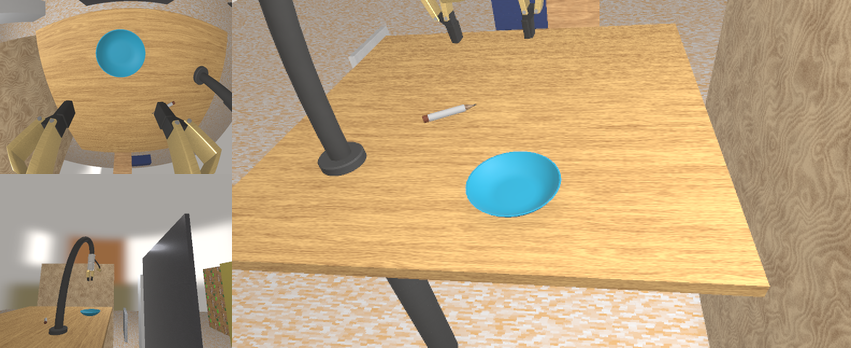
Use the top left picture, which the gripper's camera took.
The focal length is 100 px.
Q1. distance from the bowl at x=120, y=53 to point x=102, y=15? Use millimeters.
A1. It comes to 151 millimeters.

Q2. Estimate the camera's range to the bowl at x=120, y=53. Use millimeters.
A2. The bowl at x=120, y=53 sits about 335 millimeters away.

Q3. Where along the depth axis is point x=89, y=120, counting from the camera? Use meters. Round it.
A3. It's roughly 0.51 meters from the lens.

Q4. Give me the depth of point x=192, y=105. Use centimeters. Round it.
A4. About 43 centimeters.

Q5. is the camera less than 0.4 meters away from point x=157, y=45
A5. Yes

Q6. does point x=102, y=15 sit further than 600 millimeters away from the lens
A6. No

